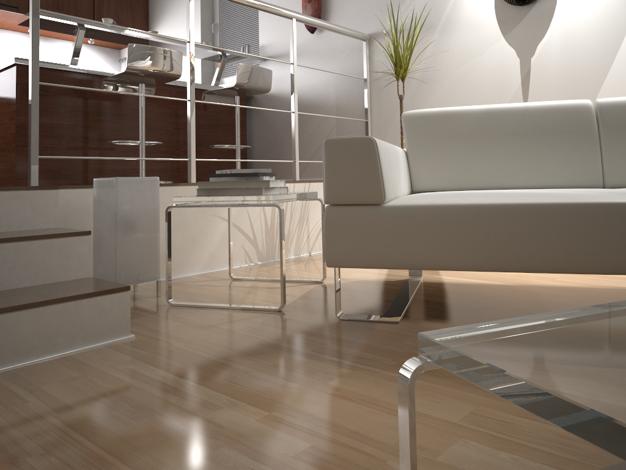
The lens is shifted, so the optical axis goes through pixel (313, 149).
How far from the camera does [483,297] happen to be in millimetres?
2000

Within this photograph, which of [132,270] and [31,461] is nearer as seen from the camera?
[31,461]

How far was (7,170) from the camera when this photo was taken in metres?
3.32

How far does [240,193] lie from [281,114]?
2514 mm

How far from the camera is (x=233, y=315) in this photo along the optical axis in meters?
1.81

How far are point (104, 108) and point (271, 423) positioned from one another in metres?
3.12

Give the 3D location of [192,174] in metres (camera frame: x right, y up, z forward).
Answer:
(-0.60, -0.12, 2.68)

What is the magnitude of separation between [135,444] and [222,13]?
473 centimetres

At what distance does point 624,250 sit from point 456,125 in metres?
0.88

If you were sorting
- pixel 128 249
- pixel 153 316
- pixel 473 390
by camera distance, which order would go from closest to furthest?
pixel 473 390 < pixel 153 316 < pixel 128 249

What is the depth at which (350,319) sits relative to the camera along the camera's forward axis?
1710mm

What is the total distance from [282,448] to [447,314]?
0.99 metres

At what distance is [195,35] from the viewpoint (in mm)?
5303

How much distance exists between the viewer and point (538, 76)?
120 inches

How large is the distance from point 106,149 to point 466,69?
8.06ft

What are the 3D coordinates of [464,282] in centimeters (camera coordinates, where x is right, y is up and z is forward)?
(65, -57, 229)

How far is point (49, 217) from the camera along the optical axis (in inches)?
75.0

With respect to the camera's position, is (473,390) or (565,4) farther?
(565,4)

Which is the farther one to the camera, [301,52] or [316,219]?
[301,52]

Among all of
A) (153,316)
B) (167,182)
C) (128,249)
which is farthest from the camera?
(167,182)

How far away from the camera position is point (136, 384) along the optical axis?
3.96 ft

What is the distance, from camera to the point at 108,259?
80.6 inches

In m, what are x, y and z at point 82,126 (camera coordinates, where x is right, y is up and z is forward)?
(-1.53, 0.15, 3.56)
